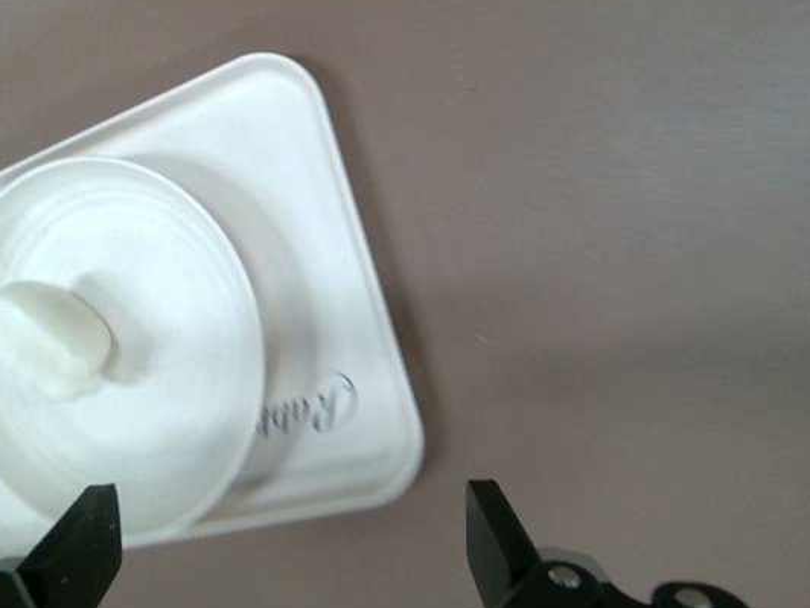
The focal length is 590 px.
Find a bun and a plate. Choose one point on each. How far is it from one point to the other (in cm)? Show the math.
Bun: at (46, 339), depth ~ 28.3 cm
Plate: at (148, 415), depth ~ 31.6 cm
Gap across the image ~ 5.9 cm
Depth gap = 31.6 - 28.3 = 3.3 cm
Straight-line distance = sqrt(gap across the image**2 + depth gap**2) = sqrt(5.9**2 + 3.3**2) = 6.8 cm
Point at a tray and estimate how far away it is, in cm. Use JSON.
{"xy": [320, 198], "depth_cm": 27.9}
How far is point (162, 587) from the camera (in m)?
0.324
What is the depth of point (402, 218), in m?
0.270
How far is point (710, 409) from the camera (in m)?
0.235
